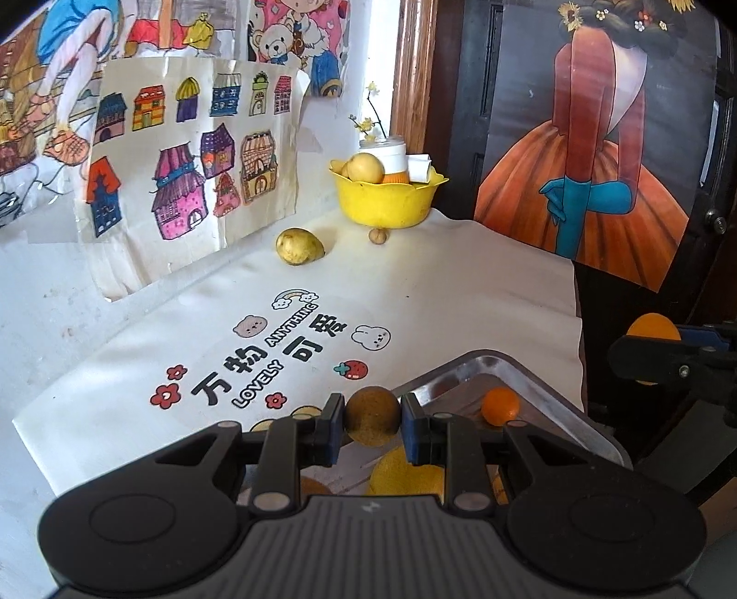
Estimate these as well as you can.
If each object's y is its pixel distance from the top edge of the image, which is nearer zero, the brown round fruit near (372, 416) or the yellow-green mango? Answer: the yellow-green mango
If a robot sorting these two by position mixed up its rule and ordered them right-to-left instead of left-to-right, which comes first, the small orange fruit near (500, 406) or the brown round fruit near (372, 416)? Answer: the small orange fruit
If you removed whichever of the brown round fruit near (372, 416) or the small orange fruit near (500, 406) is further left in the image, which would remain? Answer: the small orange fruit
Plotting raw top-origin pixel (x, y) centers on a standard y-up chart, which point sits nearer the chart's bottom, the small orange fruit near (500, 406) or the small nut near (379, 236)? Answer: the small nut
